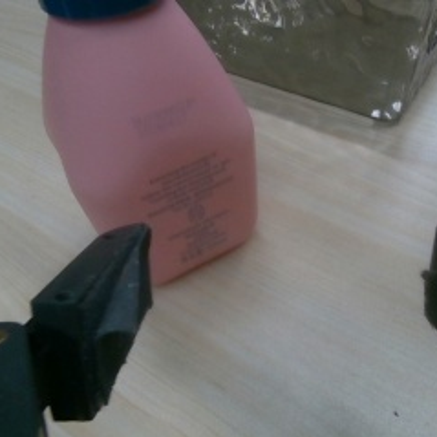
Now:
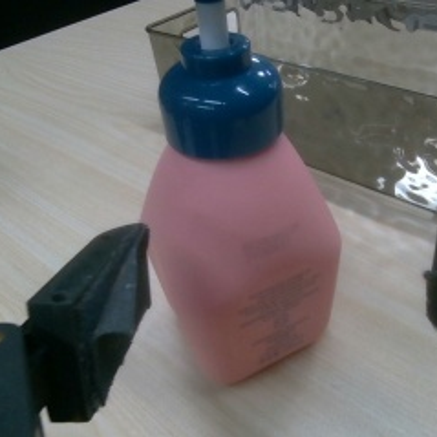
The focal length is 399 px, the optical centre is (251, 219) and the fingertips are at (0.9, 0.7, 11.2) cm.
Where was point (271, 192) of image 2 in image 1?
[159, 62]
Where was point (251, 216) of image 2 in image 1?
[139, 87]
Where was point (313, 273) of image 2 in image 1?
[221, 158]
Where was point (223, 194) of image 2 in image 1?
[107, 62]
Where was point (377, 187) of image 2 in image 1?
[317, 97]
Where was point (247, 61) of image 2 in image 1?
out of view
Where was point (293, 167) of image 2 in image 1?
[183, 33]
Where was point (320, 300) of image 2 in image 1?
[238, 193]
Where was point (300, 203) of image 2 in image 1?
[196, 79]
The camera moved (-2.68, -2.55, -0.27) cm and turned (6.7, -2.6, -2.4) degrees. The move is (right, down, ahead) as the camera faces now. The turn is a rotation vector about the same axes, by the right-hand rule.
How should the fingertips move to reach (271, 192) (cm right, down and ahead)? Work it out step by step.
In image 1: (159, 62)
Lens distortion: small
Corrected for the turn = (159, 62) rotated by (-6.7, 2.6, 2.4) degrees = (186, 112)
Shift in x = 186 - 271 = -85 px
Pixels from centre = 186 - 251 = -65 px
Depth = (focal length * move right - pixels from centre * move ahead) / shift = (399 * (-2.68) - (-65) * (-0.27)) / (-85) = (-1069.32 - 17.55) / (-85) = -1086.87 / (-85) = 12.8 cm
Right of the camera = (x - centre x) * depth / focal length = (271 - 251) * 12.8 / 399 = 0.6 cm
Down from the camera = (y - centre y) * depth / focal length = (192 - 219) * 12.8 / 399 = -0.9 cm
Offset = (right, down, depth) - fingertips = (0.6, -0.9, 12.8) - (0.9, 0.7, 11.2) = (-0.3, -1.6, 1.6) cm
Between the fingers? no
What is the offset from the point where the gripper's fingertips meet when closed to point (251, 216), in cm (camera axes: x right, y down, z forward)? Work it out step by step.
In image 1: (139, 87)
Lens distortion: small
Corrected for the turn = (139, 87) rotated by (-6.7, 2.6, 2.4) degrees = (166, 134)
Shift in x = 166 - 251 = -85 px
Pixels from centre = 166 - 251 = -85 px
Depth = (focal length * move right - pixels from centre * move ahead) / shift = (399 * (-2.68) - (-85) * (-0.27)) / (-85) = (-1069.32 - 22.95) / (-85) = -1092.27 / (-85) = 12.9 cm
Right of the camera = (x - centre x) * depth / focal length = (251 - 251) * 12.9 / 399 = 0.0 cm
Down from the camera = (y - centre y) * depth / focal length = (216 - 219) * 12.9 / 399 = -0.1 cm
Offset = (right, down, depth) - fingertips = (0.0, -0.1, 12.9) - (0.9, 0.7, 11.2) = (-0.9, -0.8, 1.7) cm
Between the fingers? no
